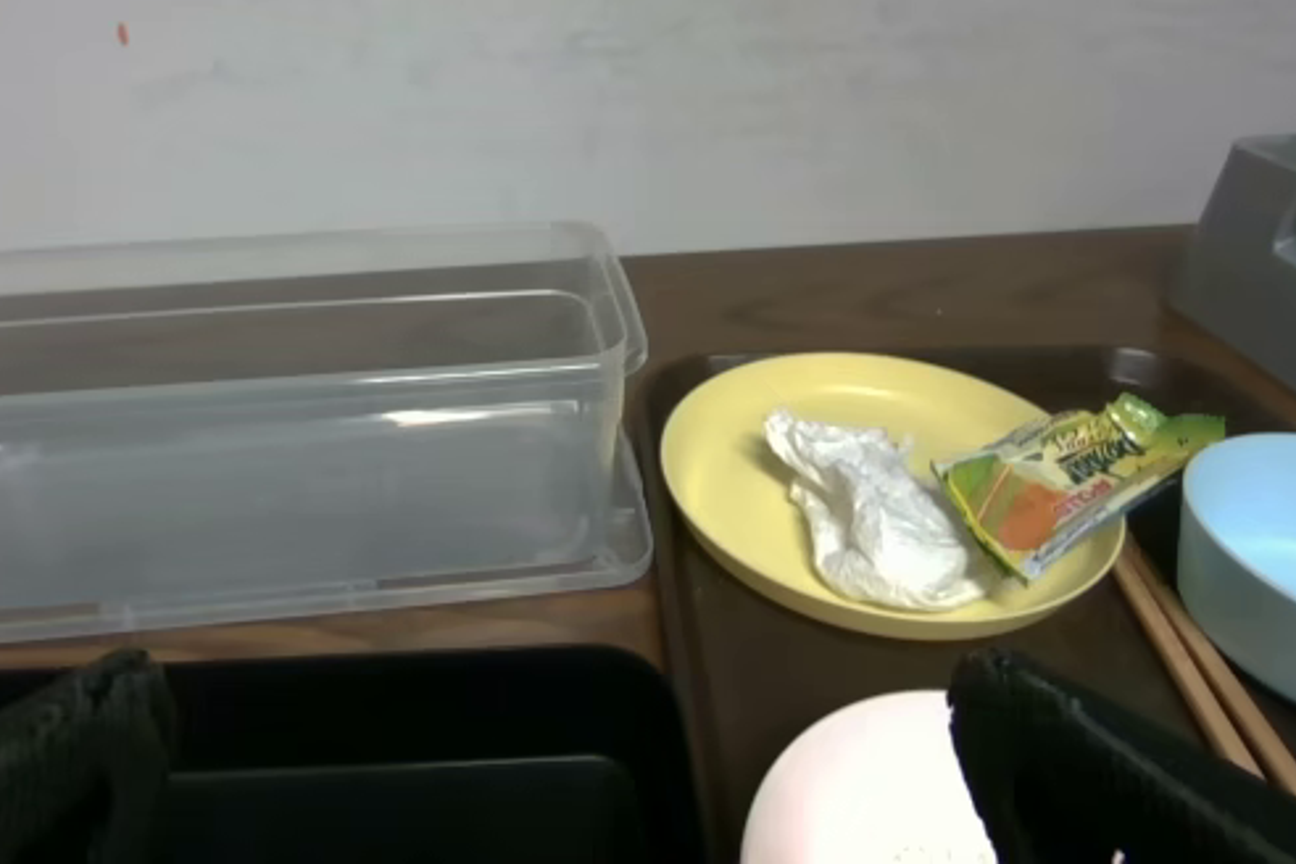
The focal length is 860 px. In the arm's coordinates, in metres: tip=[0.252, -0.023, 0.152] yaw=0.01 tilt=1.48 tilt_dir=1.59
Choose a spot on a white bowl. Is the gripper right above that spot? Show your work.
White bowl: pixel (1284, 546)
Spot straight below the gripper: below the image
Error right in the image ≈ 0.283 m
Error up in the image ≈ 0.190 m
Image right, in the arm's axes = (cos(yaw), sin(yaw)) = (cos(0.01), sin(0.01)) = (1.000, 0.010)
Image up, in the arm's axes = (-sin(yaw), cos(yaw)) = (-0.010, 1.000)
Move = error right * image right + error up * image up = 0.283 * (1.000, 0.010) + 0.190 * (-0.010, 1.000) = (0.281, 0.193) m
Target = tip + move = (0.252, -0.023) + (0.281, 0.193) = (0.533, 0.170) m
Distance to move = sqrt(0.281^2 + 0.193^2) = 0.341 m
Lined up (within 0.02 m)? 0.341 >= 0.02, so no
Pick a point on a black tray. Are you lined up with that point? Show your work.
Black tray: pixel (752, 696)
Spot straight below the gripper: below the image
Error right in the image ≈ 0.064 m
Error up in the image ≈ 0.131 m
Image right, in the arm's axes = (cos(yaw), sin(yaw)) = (cos(0.01), sin(0.01)) = (1.000, 0.010)
Image up, in the arm's axes = (-sin(yaw), cos(yaw)) = (-0.010, 1.000)
Move = error right * image right + error up * image up = 0.064 * (1.000, 0.010) + 0.131 * (-0.010, 1.000) = (0.063, 0.132) m
Target = tip + move = (0.252, -0.023) + (0.063, 0.132) = (0.315, 0.109) m
Distance to move = sqrt(0.063^2 + 0.132^2) = 0.146 m
Lined up (within 0.02 m)? 0.146 >= 0.02, so no
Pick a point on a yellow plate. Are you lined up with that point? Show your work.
Yellow plate: pixel (899, 393)
Spot straight below the gripper: below the image
Error right in the image ≈ 0.169 m
Error up in the image ≈ 0.303 m
Image right, in the arm's axes = (cos(yaw), sin(yaw)) = (cos(0.01), sin(0.01)) = (1.000, 0.010)
Image up, in the arm's axes = (-sin(yaw), cos(yaw)) = (-0.010, 1.000)
Move = error right * image right + error up * image up = 0.169 * (1.000, 0.010) + 0.303 * (-0.010, 1.000) = (0.166, 0.305) m
Target = tip + move = (0.252, -0.023) + (0.166, 0.305) = (0.418, 0.282) m
Distance to move = sqrt(0.166^2 + 0.305^2) = 0.347 m
Lined up (within 0.02 m)? 0.347 >= 0.02, so no
